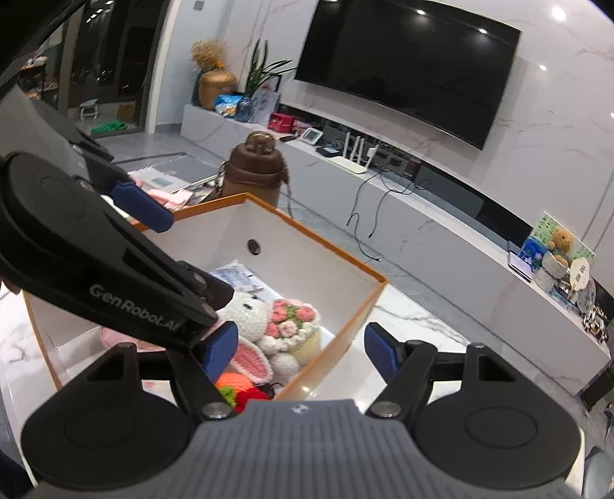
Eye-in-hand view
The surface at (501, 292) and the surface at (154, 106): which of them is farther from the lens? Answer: The surface at (154, 106).
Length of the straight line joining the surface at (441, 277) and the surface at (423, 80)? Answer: 95.5 centimeters.
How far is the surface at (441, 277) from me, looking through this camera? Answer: 122.8 centimeters.
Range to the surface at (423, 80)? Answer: 110.9 centimeters.
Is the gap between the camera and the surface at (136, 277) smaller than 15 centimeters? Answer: Yep.
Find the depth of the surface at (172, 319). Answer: 8.2 centimeters.
